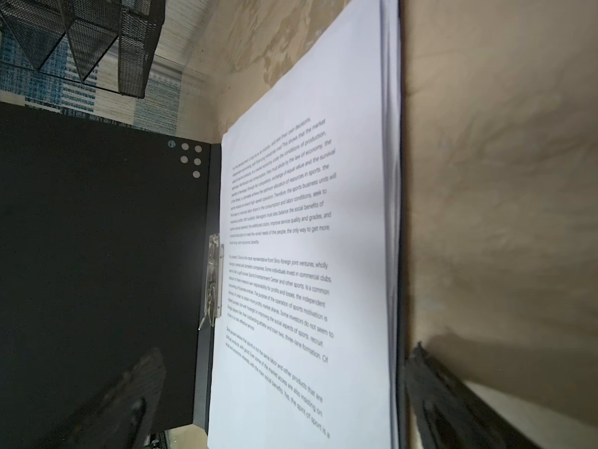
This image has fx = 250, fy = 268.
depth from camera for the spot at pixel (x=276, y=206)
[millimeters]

185 mm

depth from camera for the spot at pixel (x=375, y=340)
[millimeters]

113 mm

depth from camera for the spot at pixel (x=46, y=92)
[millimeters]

548 mm

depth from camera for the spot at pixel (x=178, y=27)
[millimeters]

517 mm

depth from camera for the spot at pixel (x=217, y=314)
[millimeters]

266 mm

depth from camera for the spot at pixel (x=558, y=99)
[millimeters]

74 mm

